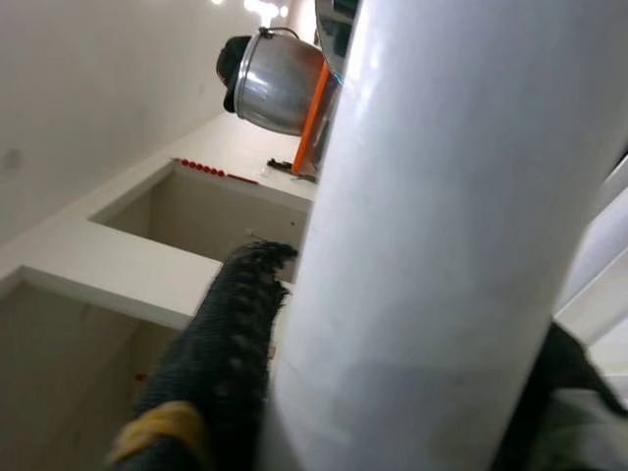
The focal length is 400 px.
The distance from the camera to the surface at (x=379, y=122) is 5.3 centimeters.
The distance from the camera to the surface at (x=483, y=49) is 4.9 centimeters.
The distance from the camera to the surface at (x=166, y=421) is 5.9 centimeters.
